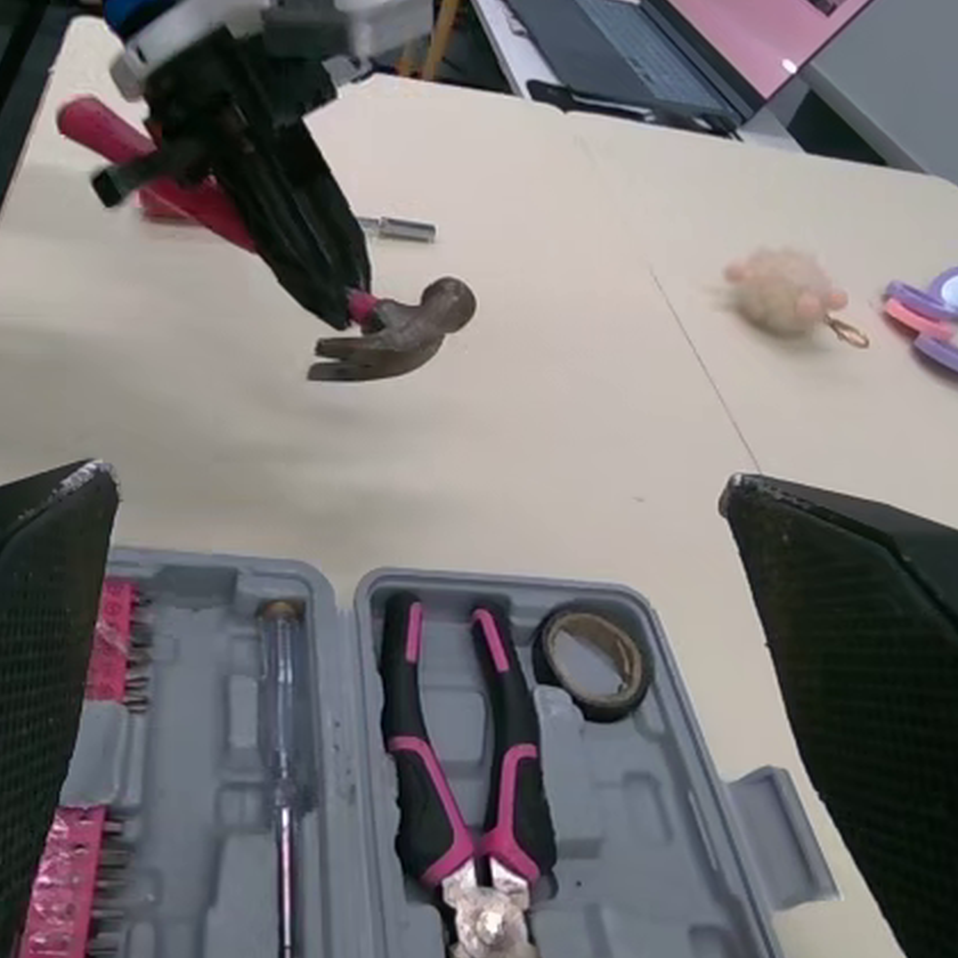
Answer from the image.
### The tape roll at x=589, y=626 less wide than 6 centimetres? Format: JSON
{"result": true}

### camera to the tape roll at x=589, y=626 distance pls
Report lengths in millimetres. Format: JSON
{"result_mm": 341}

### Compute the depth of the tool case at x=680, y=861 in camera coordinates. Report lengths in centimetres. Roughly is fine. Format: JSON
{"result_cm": 28}

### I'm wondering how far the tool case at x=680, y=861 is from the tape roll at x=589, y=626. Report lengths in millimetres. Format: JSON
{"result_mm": 86}

